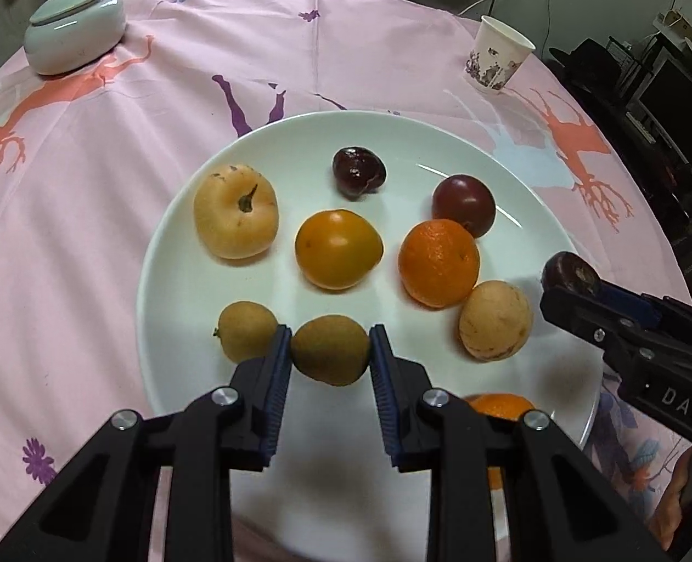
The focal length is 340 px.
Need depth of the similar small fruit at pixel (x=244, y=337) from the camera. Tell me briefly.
Roughly 131 mm from the viewpoint.
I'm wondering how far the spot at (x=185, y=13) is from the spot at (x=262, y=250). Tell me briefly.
Roughly 384 mm in a straight line.
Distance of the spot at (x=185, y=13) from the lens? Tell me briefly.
292 mm or so.
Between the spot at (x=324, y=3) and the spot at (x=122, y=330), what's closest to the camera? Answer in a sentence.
The spot at (x=122, y=330) is nearer the lens.
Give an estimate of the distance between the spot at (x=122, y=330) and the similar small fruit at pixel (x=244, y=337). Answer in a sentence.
I'd say 73 mm.
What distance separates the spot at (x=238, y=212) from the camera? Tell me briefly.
146 mm.
